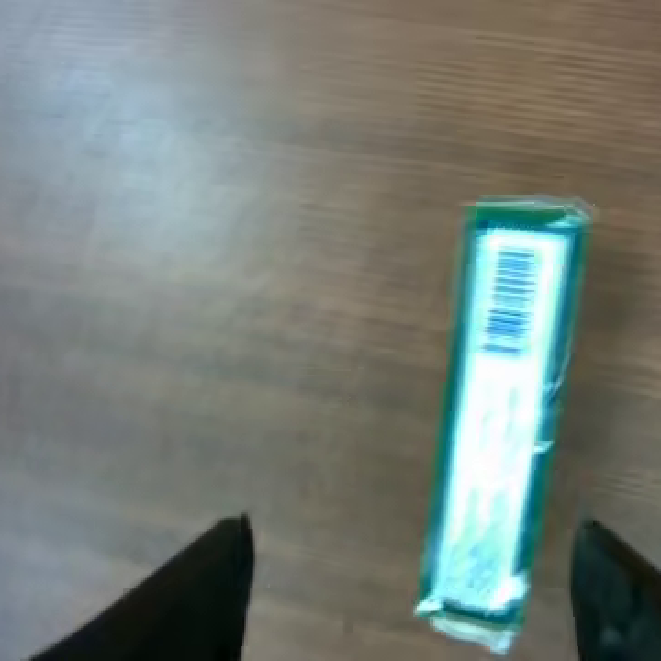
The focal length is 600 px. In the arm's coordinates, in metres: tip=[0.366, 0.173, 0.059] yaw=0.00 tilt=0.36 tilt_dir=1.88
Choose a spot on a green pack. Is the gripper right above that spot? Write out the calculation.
Green pack: pixel (500, 432)
Where the gripper would land: (441, 434)
Error right in the image ≈ 0.015 m
Error up in the image ≈ 0.012 m
Image right, in the arm's axes = (cos(yaw), sin(yaw)) = (cos(0.00), sin(0.00)) = (1.000, 0.000)
Image up, in the arm's axes = (-sin(yaw), cos(yaw)) = (0.000, 1.000)
Move = error right × image right + error up × image up = 0.015 × (1.000, 0.000) + 0.012 × (0.000, 1.000) = (0.015, 0.012) m
Target = tip + move = (0.366, 0.173) + (0.015, 0.012) = (0.381, 0.185) m
Length of the move = √(0.015² + 0.012²) = 0.019 m
Lined up (within 0.02 m)? 0.019 < 0.02, so yes
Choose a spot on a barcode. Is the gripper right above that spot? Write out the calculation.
Barcode: pixel (513, 300)
Where the gripper would land: (441, 434)
Error right in the image ≈ 0.017 m
Error up in the image ≈ 0.039 m
Image right, in the arm's axes = (cos(yaw), sin(yaw)) = (cos(0.00), sin(0.00)) = (1.000, 0.000)
Image up, in the arm's axes = (-sin(yaw), cos(yaw)) = (0.000, 1.000)
Move = error right × image right + error up × image up = 0.017 × (1.000, 0.000) + 0.039 × (0.000, 1.000) = (0.017, 0.039) m
Target = tip + move = (0.366, 0.173) + (0.017, 0.039) = (0.383, 0.212) m
Length of the move = √(0.017² + 0.039²) = 0.043 m
Lined up (within 0.02 m)? 0.043 ≥ 0.02, so no
